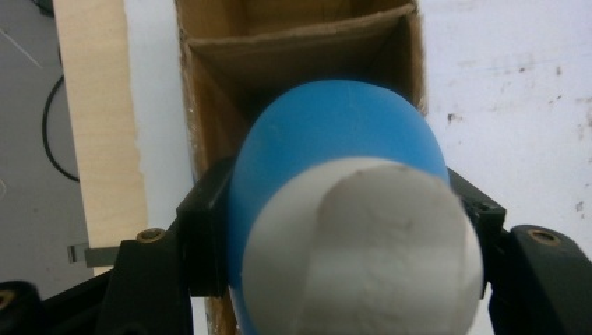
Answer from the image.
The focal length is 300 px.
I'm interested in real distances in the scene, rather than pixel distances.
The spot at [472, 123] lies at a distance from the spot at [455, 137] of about 2 cm.
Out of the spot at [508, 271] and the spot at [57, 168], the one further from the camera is the spot at [57, 168].
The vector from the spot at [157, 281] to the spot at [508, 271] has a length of 8 cm.
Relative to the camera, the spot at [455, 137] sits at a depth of 28 cm.
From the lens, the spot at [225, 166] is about 10 cm away.
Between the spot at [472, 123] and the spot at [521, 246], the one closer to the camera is the spot at [521, 246].
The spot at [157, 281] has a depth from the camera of 6 cm.
